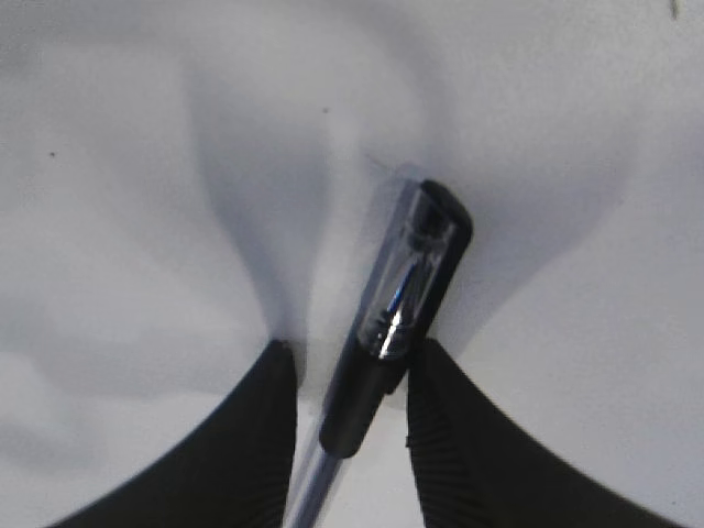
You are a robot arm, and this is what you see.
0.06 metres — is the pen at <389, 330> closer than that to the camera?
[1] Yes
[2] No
[2]
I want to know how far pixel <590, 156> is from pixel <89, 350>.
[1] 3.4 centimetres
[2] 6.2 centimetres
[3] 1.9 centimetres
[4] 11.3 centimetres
[4]
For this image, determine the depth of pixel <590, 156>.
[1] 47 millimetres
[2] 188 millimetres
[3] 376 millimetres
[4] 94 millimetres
[4]
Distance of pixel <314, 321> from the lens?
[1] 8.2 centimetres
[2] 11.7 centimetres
[2]
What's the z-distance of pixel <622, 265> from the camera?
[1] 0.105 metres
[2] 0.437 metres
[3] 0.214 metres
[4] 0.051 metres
[1]
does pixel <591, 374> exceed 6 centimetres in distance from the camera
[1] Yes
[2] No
[1]
